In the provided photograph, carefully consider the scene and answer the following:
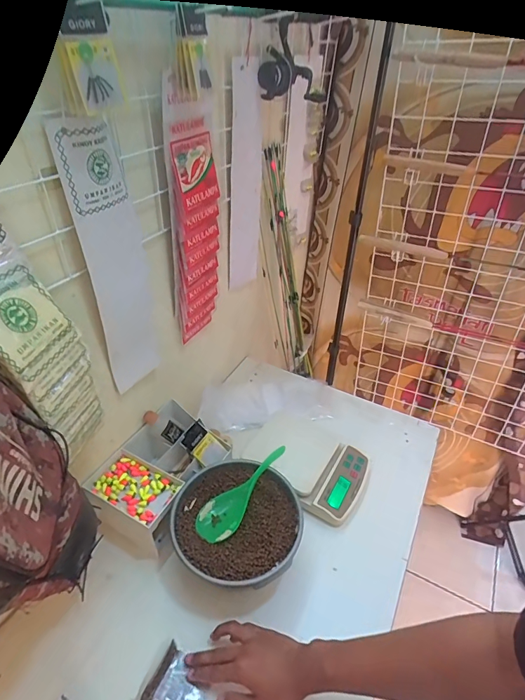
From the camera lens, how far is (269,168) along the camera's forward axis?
2.650 feet

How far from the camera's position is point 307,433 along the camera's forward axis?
0.866 m

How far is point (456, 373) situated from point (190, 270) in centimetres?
78.4

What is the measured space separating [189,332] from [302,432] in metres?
0.328

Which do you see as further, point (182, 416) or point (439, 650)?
point (182, 416)

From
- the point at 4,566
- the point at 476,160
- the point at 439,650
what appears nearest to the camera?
the point at 4,566

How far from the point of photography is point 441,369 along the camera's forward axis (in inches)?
43.01

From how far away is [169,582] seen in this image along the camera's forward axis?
625 millimetres

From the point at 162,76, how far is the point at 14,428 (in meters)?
0.451

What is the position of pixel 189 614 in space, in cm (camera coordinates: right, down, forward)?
(-10.8, 39.5, 59.5)

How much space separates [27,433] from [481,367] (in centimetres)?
102.1

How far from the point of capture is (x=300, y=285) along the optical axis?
1.271m

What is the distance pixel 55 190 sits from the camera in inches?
17.54

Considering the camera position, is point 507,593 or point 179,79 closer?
point 179,79

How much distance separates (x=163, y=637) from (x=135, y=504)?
187mm

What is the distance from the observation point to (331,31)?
844 mm

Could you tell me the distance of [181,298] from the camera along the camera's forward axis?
0.700 metres

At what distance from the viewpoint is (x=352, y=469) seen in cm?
75.5

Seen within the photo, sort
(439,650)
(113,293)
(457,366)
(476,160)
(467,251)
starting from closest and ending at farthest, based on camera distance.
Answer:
1. (439,650)
2. (113,293)
3. (476,160)
4. (467,251)
5. (457,366)

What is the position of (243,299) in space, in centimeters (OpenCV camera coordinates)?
(-4.4, -12.1, 95.1)

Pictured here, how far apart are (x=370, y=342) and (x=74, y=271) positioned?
2.999 feet

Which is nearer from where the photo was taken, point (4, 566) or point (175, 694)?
point (4, 566)

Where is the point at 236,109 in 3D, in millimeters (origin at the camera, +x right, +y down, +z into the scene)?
(-43, -401, 665)
